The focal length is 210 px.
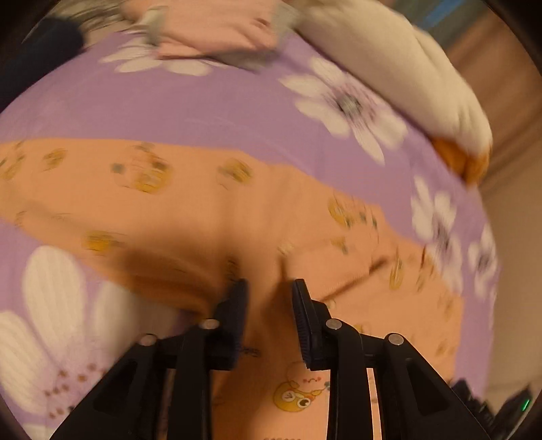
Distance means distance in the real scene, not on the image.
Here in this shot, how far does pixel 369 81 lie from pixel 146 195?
1.366 ft

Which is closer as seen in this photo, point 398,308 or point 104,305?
point 104,305

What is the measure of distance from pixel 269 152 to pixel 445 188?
41.3 cm

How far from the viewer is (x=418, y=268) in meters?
0.203

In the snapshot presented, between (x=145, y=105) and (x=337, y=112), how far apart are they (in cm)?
27.5

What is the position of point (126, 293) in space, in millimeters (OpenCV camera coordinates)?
(-80, 34, 92)

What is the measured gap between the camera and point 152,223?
109 mm

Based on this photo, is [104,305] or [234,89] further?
[234,89]

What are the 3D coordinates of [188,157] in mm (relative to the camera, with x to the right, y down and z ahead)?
(-60, -55, 139)

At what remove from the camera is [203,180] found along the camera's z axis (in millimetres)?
133

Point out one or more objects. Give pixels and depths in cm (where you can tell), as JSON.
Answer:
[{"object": "folded pink cloth", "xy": [216, 27]}, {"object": "small orange garment", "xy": [190, 203], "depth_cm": 12.3}, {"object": "purple flowered bedsheet", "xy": [169, 101], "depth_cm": 16.2}, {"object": "dark garment", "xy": [37, 57]}]

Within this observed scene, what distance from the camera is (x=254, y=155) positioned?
6.75 inches

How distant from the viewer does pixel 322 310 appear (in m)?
0.093

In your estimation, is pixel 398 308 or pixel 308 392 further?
pixel 398 308

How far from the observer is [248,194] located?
0.140m

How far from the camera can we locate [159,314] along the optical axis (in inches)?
3.79

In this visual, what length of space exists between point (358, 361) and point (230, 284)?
0.078m

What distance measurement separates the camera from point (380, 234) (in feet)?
0.613
